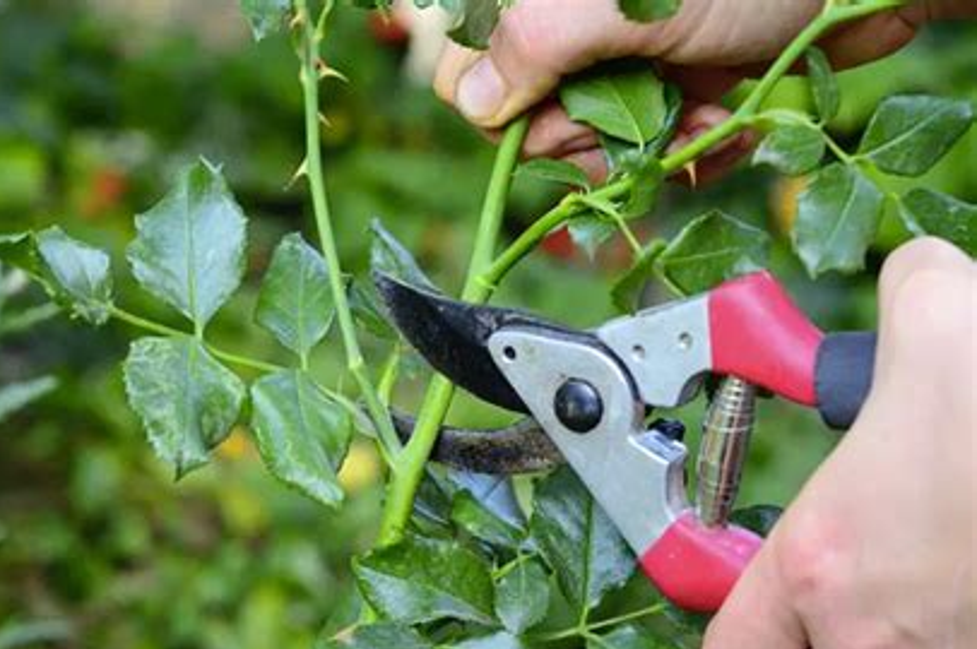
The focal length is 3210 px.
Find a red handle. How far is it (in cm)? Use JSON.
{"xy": [764, 337], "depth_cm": 83.6}
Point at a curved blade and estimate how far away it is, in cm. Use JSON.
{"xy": [456, 337], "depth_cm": 89.6}
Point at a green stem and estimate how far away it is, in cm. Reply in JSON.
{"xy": [186, 335], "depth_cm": 86.9}
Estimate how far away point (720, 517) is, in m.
0.87
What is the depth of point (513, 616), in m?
0.88
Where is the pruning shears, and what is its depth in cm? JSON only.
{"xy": [622, 397], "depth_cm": 87.2}
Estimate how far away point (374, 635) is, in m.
0.85
